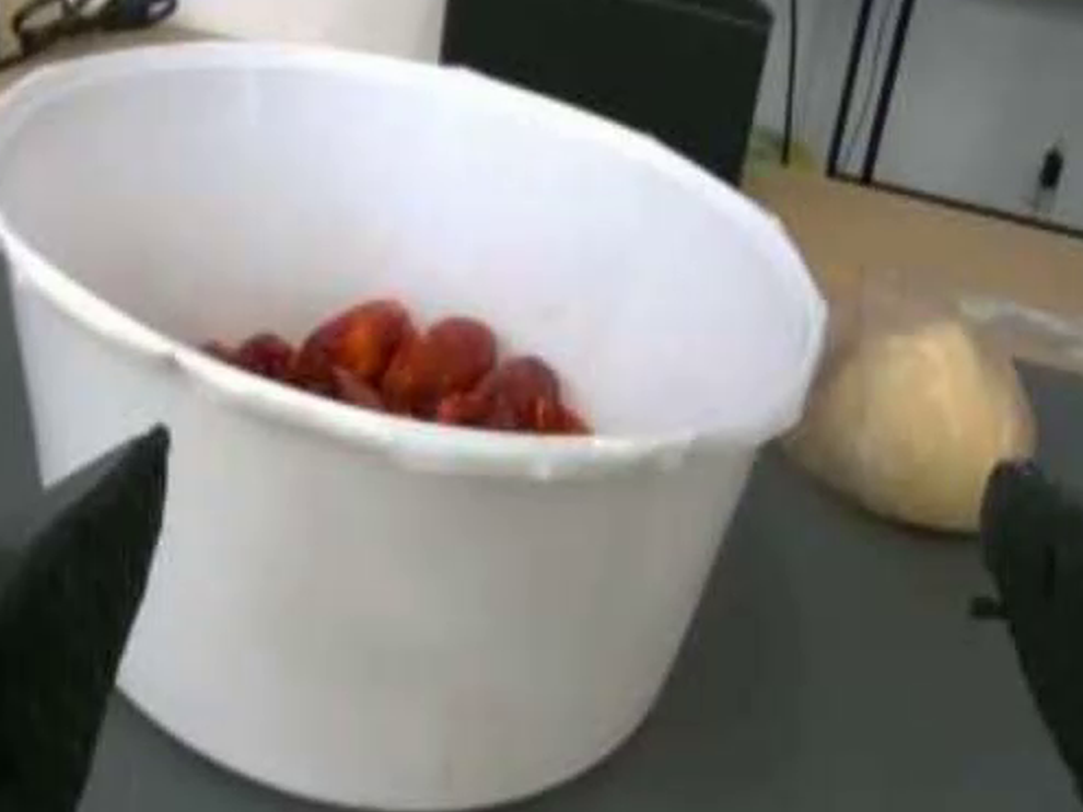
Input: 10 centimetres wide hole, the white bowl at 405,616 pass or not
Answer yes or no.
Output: No.
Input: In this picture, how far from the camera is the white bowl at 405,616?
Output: 22.8 centimetres, roughly.
